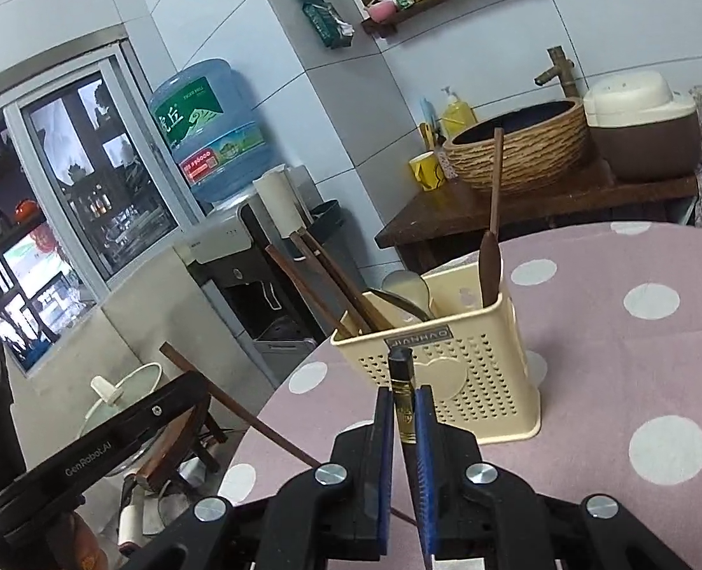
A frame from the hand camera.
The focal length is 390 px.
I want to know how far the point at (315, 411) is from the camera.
~51.8 centimetres
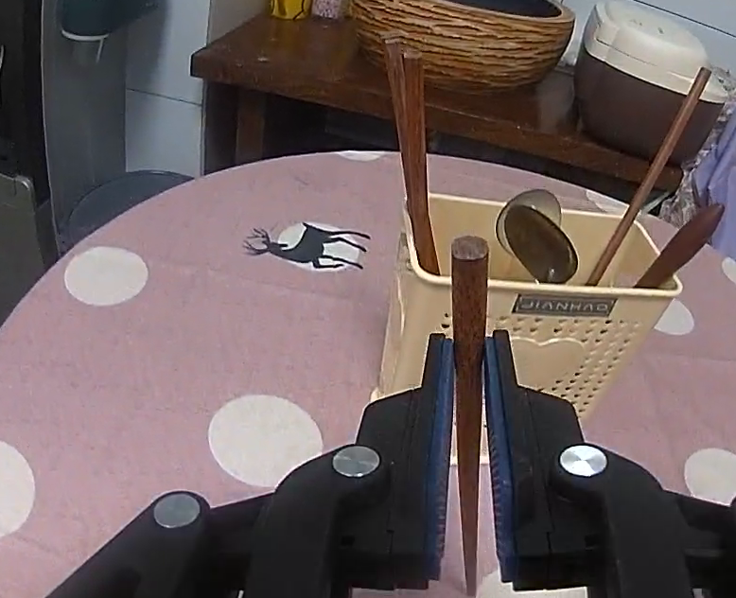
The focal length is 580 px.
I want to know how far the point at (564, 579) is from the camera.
~7.1 centimetres
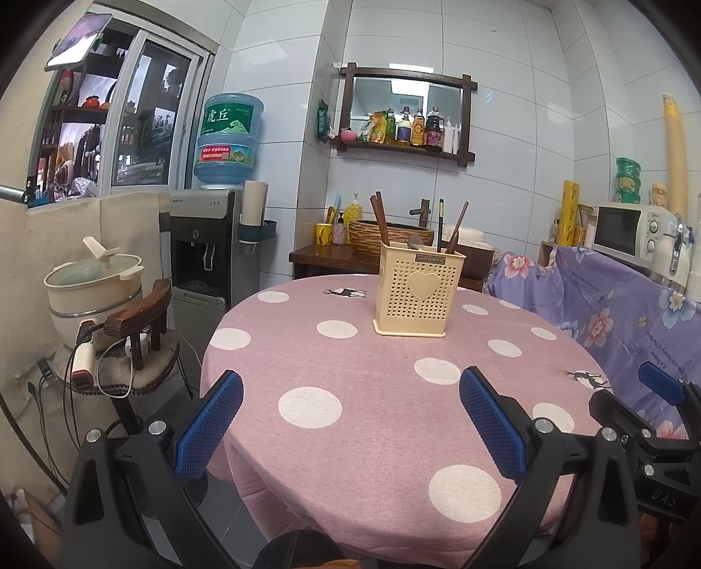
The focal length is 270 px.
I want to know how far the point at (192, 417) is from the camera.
~6.7 centimetres
